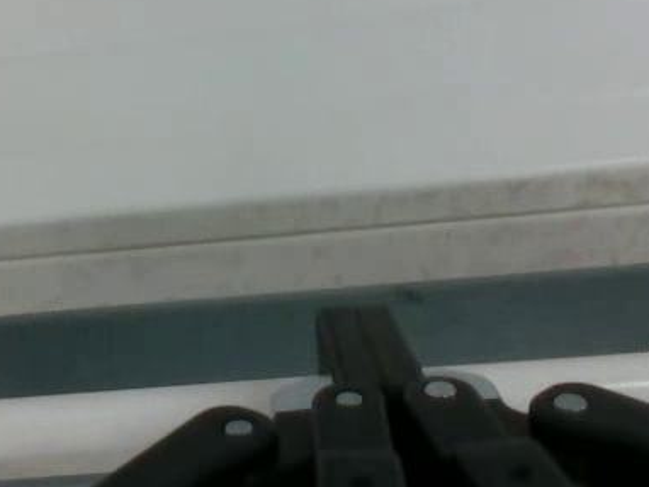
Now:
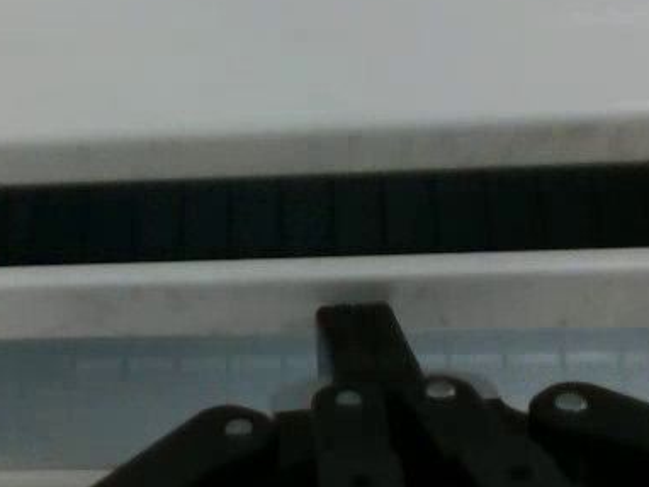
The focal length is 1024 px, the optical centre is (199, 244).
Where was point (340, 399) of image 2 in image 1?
on the gripper
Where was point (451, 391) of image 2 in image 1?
on the gripper
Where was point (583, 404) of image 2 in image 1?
on the gripper
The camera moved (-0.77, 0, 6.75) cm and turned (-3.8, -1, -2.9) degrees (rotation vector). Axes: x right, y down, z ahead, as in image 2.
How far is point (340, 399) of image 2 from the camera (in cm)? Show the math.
In image 1: it moves with the camera, so can't triangulate
Estimated depth: about 14.5 cm
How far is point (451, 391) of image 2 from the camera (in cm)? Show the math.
In image 1: it moves with the camera, so can't triangulate
Estimated depth: about 14.7 cm
